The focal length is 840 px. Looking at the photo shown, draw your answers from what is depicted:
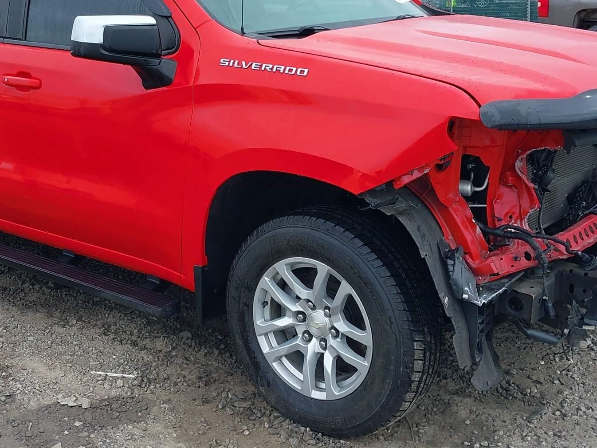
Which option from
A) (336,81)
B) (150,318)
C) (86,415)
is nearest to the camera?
(336,81)

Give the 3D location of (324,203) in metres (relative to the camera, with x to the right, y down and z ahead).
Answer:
(0.10, -0.08, 3.27)

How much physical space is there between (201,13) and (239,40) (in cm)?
24

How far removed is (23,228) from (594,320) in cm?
263

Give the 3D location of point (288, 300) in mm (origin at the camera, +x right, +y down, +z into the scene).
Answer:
(-40, 287, 3276)

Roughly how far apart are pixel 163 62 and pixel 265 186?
2.12 feet

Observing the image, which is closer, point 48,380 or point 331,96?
point 331,96

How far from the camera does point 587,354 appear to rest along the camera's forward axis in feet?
13.1

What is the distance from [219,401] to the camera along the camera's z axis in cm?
361

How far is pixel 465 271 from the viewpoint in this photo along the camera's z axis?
289cm

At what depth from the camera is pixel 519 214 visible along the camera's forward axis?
3046 millimetres

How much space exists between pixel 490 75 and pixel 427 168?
0.37 meters

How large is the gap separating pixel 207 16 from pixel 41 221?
137 cm

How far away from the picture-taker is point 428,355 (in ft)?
9.88

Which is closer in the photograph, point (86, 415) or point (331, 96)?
point (331, 96)

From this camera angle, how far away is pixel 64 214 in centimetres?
382

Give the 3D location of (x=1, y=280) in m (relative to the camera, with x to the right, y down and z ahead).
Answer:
(-1.74, 0.33, 4.88)

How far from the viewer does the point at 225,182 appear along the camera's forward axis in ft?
10.6

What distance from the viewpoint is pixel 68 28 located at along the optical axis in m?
3.70

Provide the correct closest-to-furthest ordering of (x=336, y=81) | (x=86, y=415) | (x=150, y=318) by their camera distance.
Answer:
(x=336, y=81)
(x=86, y=415)
(x=150, y=318)

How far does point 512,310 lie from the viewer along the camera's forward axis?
118 inches

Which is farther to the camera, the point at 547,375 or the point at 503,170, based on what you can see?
the point at 547,375

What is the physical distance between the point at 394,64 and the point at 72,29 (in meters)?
1.42
